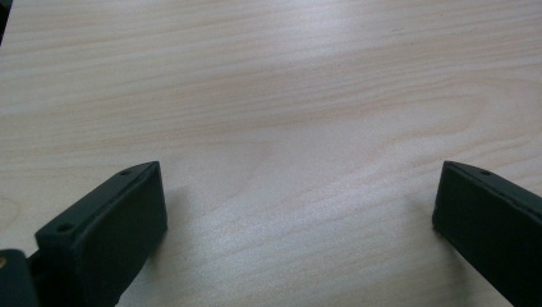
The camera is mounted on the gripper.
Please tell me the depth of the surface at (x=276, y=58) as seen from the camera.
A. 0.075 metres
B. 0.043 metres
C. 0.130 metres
C
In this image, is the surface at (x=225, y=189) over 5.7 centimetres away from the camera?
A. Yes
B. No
A
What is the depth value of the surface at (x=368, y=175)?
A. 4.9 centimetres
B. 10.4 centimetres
B
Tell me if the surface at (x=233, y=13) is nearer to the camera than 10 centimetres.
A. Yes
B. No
B
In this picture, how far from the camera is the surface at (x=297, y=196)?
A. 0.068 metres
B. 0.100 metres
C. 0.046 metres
B
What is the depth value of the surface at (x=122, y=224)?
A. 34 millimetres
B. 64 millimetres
B
